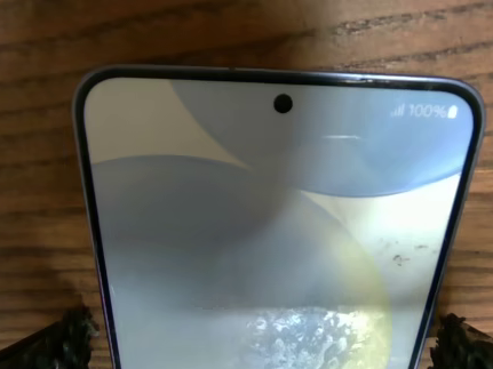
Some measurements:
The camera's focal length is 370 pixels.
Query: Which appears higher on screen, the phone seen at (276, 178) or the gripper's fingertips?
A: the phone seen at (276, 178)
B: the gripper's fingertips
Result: A
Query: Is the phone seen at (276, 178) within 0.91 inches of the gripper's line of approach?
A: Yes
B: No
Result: B
